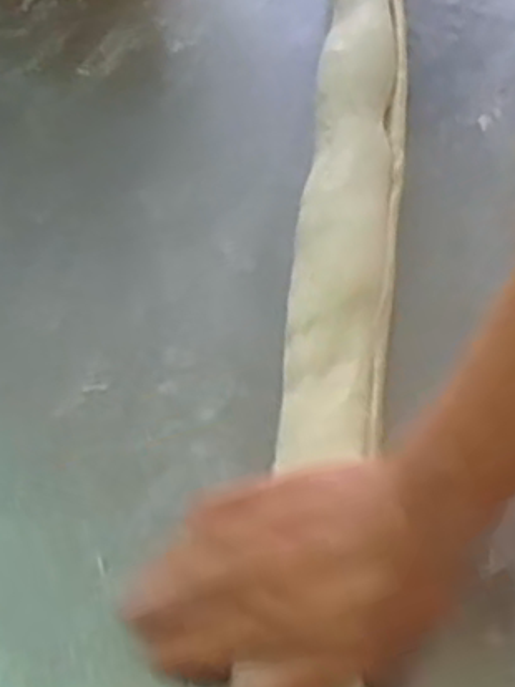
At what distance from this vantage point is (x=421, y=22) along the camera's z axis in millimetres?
724

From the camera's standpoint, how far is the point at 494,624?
0.508 meters

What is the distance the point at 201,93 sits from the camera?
69.5 centimetres

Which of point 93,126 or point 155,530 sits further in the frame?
point 93,126

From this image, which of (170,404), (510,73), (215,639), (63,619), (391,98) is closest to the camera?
(215,639)

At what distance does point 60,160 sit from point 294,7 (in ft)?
0.723

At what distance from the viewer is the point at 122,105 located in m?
0.689

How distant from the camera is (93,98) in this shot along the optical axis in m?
0.693

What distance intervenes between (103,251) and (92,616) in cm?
22.7

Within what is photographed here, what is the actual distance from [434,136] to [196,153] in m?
0.171

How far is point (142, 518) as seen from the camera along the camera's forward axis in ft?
1.764

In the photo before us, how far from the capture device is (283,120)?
677 millimetres

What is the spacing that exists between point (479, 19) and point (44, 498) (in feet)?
1.577

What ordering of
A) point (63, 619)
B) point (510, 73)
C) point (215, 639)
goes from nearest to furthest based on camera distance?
point (215, 639) → point (63, 619) → point (510, 73)

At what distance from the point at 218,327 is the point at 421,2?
0.337 meters

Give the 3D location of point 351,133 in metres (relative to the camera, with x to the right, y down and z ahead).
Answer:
(0.061, -0.137, 0.611)

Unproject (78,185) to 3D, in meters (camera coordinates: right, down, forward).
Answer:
(-0.121, -0.109, 0.655)

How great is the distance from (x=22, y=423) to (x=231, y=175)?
8.49 inches

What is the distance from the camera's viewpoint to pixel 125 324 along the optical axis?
59.8cm

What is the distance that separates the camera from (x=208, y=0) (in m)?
0.731

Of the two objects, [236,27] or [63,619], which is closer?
[63,619]

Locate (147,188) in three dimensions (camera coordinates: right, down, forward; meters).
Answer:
(-0.075, -0.106, 0.649)
